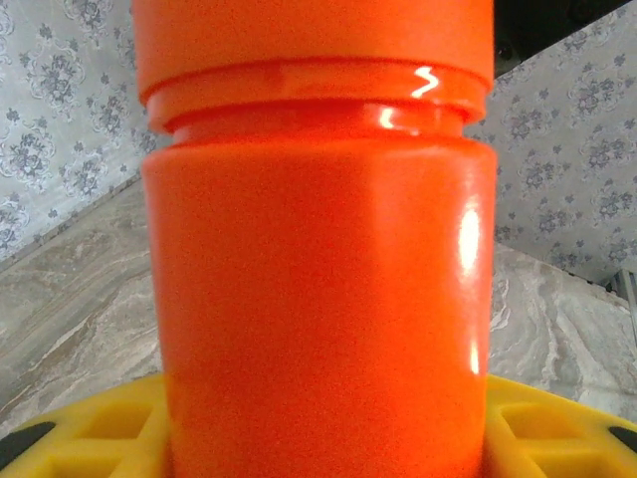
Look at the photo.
**Give me the range from the camera to point (569, 128). Give it in meters.**
0.547 m

**Camera-wise, point (489, 442) or point (29, 297), which is closer?**
Point (489, 442)

**Give me the direct distance from point (360, 97) to the bottle at (318, 300). Give it in meters.**
0.025 m

**farther from camera: point (63, 221) or the bottle at (318, 300)?**
Point (63, 221)

**Relative to the camera, is point (405, 55) farther off than point (120, 401)?**
Nope

**Checking: how far is point (360, 97) from my camera right now (meters)?**
0.046 m

